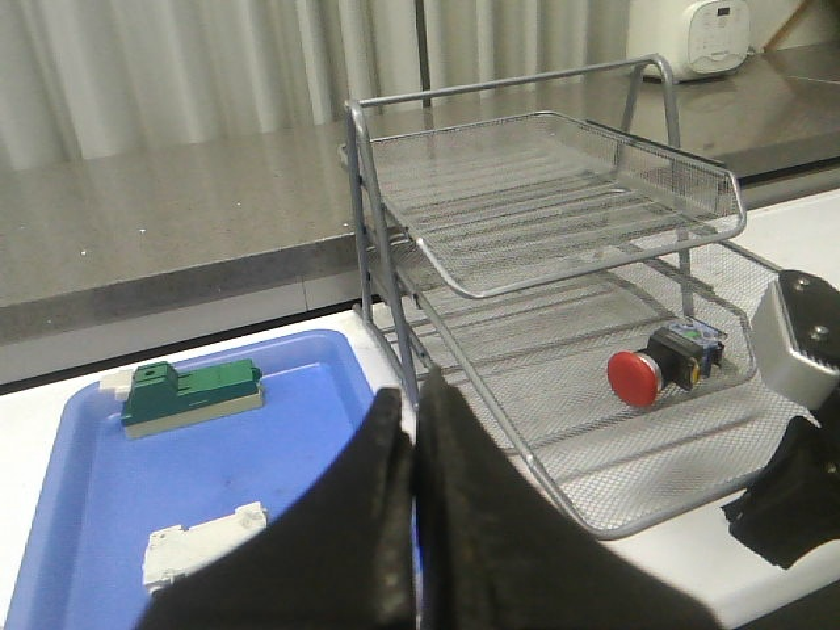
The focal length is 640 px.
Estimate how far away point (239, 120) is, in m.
1.276
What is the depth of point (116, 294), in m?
0.665
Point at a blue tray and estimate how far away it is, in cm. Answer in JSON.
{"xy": [114, 488], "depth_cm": 52.0}
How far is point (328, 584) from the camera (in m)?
0.061
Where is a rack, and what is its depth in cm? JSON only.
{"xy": [532, 242], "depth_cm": 50.8}
